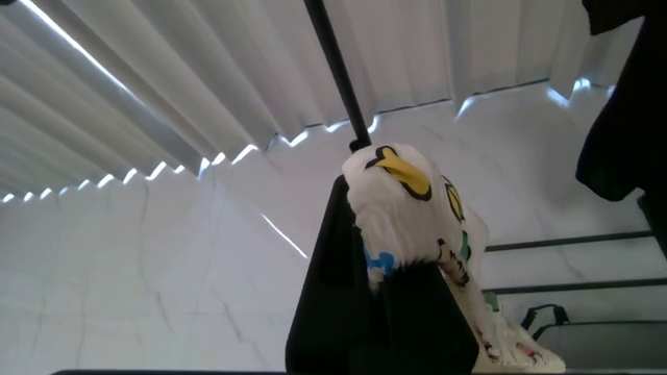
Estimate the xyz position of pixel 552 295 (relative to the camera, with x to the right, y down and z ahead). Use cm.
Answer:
(66.7, 31.8, 100.3)

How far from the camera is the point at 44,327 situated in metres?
1.60

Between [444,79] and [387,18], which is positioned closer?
[387,18]

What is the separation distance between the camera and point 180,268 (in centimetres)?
150.9

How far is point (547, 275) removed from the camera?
3.392 ft

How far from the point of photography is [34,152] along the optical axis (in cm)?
179.8

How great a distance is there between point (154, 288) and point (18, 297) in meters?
0.92

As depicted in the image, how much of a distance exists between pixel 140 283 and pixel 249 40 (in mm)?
1182

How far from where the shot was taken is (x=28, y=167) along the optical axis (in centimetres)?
191.9

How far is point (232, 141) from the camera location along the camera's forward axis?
1.69 metres

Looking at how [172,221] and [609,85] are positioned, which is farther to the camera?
[172,221]

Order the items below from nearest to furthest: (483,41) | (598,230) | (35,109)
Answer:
1. (598,230)
2. (483,41)
3. (35,109)

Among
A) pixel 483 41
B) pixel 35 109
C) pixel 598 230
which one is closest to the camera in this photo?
pixel 598 230

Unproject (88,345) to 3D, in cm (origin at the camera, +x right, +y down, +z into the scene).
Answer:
(-106.4, 68.3, 145.9)

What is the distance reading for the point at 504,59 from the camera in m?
1.30

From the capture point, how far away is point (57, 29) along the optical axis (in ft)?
3.92

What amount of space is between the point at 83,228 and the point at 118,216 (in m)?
0.24

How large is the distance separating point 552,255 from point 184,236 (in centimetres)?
149.6

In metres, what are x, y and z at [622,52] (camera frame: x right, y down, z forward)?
(1.017, -0.479, 1.159)

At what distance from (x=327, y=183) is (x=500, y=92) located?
0.83 m

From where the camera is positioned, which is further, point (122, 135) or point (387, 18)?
point (122, 135)

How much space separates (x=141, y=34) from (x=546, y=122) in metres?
1.54

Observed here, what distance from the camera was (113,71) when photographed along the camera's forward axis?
1.29 meters
